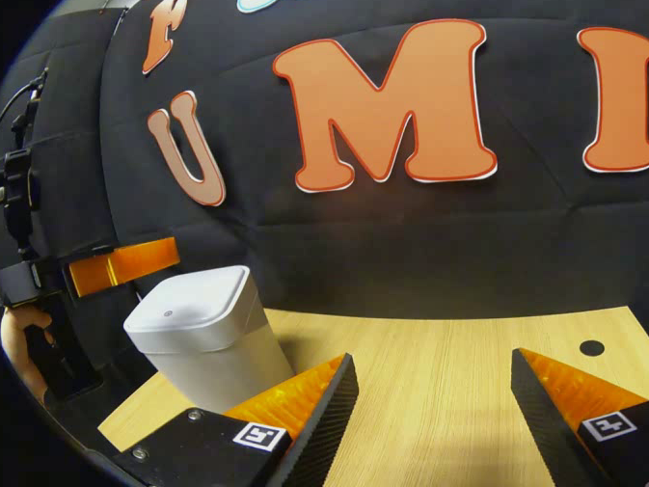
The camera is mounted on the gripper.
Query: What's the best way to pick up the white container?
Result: Grip its sides gently
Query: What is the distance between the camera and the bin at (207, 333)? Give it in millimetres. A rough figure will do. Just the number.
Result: 392
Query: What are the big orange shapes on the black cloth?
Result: They are large cut-out letters.
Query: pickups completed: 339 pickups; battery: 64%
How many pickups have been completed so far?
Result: 339 pickups have been completed.
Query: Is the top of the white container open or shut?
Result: The top of the white container is shut.
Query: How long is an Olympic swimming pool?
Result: 50 metres
